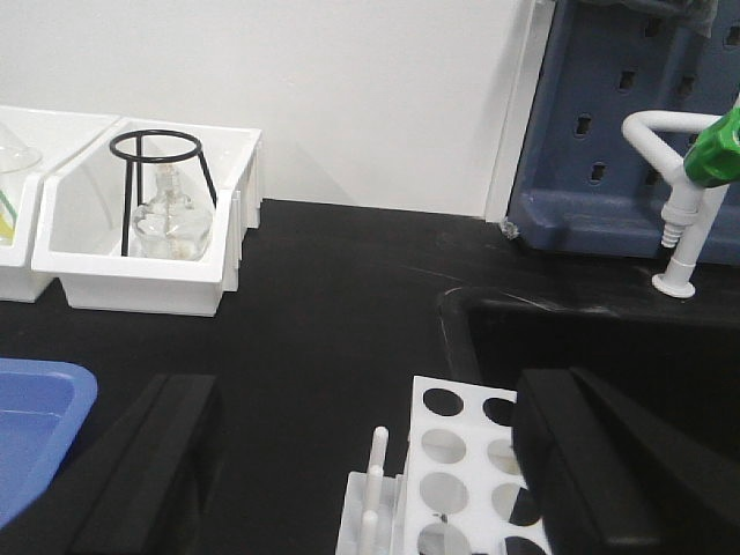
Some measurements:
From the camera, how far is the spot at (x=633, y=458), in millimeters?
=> 89 mm.
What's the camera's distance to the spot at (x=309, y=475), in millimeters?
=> 384 mm.
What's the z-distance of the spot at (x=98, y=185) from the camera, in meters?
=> 0.56 m.
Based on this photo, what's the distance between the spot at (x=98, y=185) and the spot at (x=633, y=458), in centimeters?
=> 57 cm.
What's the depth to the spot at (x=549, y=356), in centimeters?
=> 53 cm.
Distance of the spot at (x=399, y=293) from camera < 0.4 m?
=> No.
